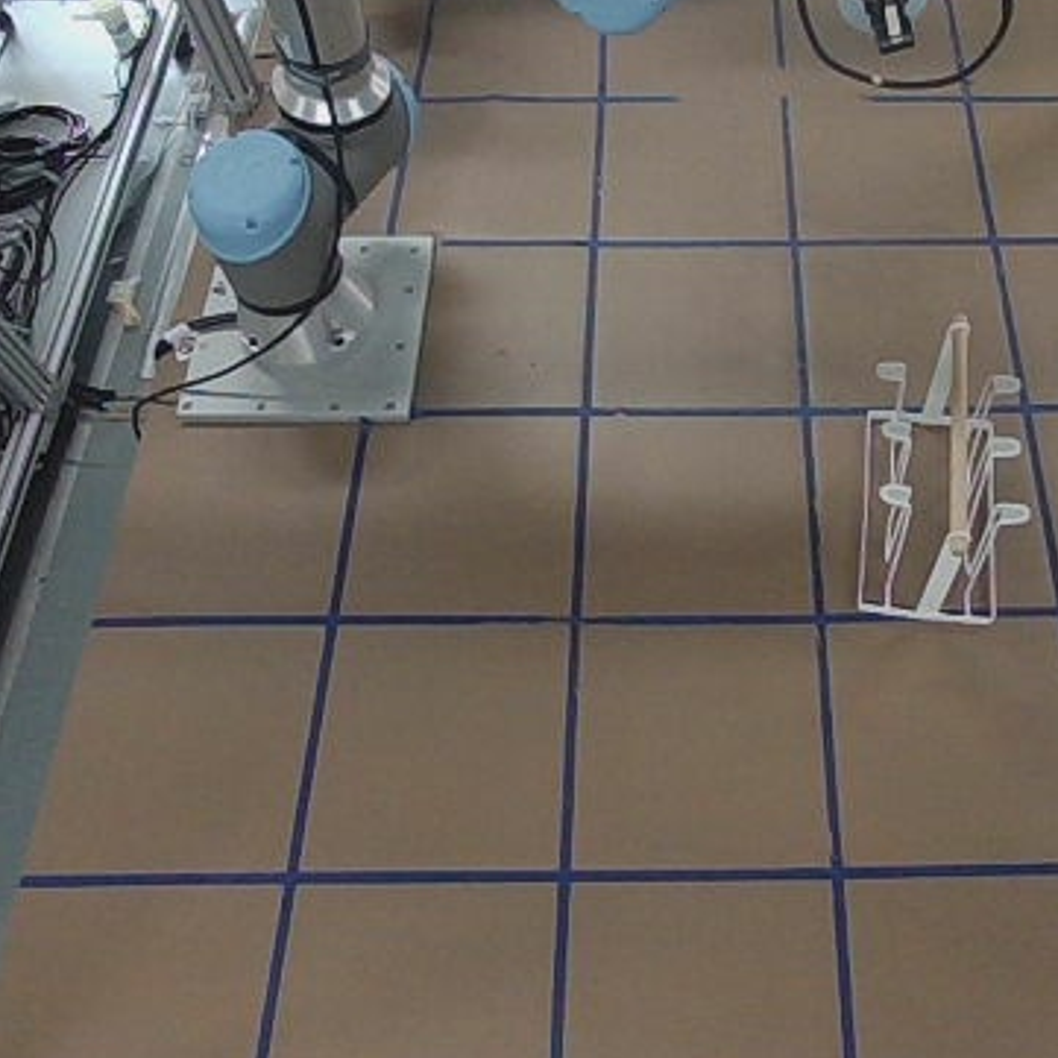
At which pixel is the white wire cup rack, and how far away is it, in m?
(924, 520), 1.112 m
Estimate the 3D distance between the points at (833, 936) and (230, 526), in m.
0.712
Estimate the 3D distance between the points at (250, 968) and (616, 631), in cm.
42.2
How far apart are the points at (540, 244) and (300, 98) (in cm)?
33.2
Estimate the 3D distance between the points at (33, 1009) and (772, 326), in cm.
94.4
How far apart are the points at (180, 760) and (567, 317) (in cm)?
60.5
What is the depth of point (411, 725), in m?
1.012
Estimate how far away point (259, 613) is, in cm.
106.4
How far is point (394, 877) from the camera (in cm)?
94.7
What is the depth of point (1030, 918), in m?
0.926
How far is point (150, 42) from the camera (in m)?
2.428
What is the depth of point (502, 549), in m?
1.102
